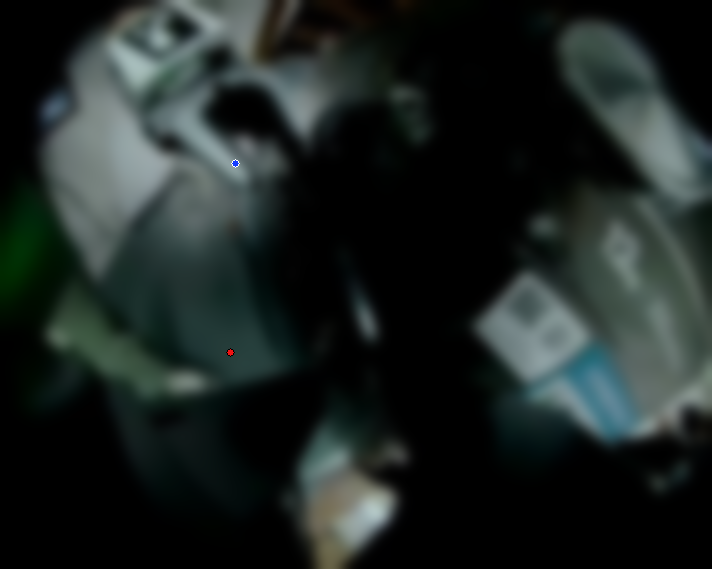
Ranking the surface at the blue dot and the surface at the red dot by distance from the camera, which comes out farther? The surface at the red dot.
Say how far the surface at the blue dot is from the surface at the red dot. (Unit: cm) 74.0 centimetres.
